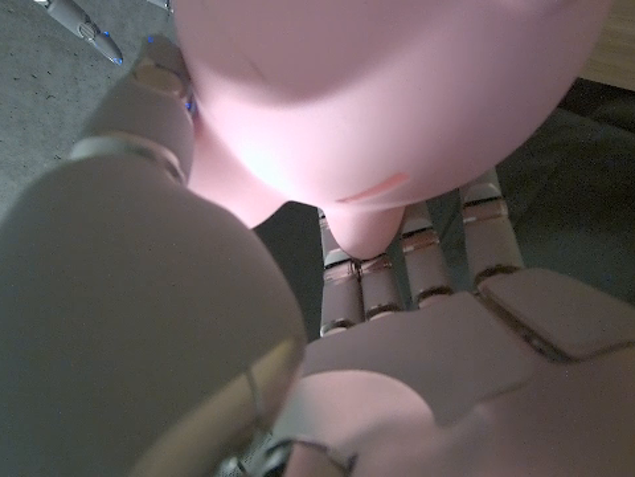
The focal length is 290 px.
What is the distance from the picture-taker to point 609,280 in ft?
1.48

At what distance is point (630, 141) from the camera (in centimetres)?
43.0

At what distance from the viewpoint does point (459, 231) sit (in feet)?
1.96

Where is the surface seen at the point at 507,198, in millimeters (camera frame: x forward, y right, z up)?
(540, 366, 71)

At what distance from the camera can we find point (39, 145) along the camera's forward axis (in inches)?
30.01

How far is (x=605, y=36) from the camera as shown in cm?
34.3

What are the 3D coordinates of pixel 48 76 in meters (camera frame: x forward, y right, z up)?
(0.723, -0.602, 0.334)

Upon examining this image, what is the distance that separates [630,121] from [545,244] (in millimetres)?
209

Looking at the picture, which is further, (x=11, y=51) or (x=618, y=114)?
(x=11, y=51)

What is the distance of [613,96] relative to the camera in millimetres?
441

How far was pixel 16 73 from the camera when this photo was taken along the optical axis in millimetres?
688

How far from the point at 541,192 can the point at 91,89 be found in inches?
40.79

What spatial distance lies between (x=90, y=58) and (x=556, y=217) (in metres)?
1.06

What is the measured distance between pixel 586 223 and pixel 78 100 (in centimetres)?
112.1

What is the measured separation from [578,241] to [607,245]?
0.125ft

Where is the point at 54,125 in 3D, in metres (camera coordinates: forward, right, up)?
(0.768, -0.627, 0.249)

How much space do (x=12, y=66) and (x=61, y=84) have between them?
0.08 metres

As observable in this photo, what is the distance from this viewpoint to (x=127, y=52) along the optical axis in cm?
80.0

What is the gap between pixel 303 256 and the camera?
2.931 ft
